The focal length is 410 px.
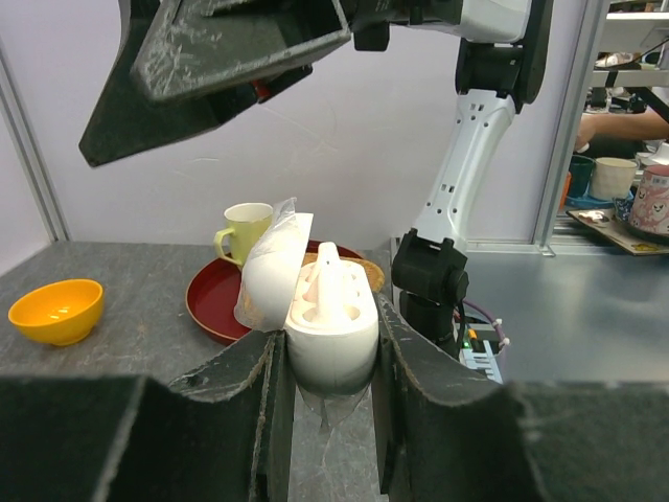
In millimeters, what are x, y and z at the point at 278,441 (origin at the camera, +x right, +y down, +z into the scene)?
(-16, 47, 102)

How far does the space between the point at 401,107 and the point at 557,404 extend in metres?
0.751

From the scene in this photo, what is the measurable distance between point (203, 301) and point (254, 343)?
585 millimetres

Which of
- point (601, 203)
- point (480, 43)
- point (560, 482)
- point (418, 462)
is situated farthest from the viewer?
point (601, 203)

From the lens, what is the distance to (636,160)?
3.974 ft

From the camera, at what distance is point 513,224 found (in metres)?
0.807

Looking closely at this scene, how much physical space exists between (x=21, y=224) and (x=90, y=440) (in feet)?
3.279

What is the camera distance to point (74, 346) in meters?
0.561

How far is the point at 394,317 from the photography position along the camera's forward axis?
12.2 centimetres

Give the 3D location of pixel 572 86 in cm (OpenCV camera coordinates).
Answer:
(38.6, -27.8, 67.6)

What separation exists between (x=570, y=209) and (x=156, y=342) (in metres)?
0.893

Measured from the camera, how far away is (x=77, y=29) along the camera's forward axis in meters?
0.709

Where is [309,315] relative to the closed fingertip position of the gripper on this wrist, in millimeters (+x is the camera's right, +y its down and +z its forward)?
(-6, -3, -47)

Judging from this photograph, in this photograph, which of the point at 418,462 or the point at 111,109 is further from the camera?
the point at 111,109

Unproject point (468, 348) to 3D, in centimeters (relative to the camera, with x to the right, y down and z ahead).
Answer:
(17.2, 12.9, 54.9)

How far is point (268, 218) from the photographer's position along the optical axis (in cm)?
66.1

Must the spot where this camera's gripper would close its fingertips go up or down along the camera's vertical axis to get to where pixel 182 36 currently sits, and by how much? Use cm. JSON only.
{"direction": "up", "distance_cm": 8.9}

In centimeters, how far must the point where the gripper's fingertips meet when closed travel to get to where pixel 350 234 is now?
70.2

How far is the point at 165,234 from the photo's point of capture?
87.9 cm

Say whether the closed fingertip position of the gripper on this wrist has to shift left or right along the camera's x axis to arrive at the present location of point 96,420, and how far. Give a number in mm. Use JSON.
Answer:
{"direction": "left", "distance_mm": 18}

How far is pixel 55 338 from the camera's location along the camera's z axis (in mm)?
536

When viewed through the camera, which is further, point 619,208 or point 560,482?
point 619,208

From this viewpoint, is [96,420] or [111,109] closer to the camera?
[96,420]

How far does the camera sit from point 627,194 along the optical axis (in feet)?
3.097

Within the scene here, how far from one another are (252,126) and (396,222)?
1.098ft

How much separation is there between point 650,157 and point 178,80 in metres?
1.415

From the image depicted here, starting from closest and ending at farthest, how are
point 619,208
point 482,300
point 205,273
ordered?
point 482,300 → point 205,273 → point 619,208
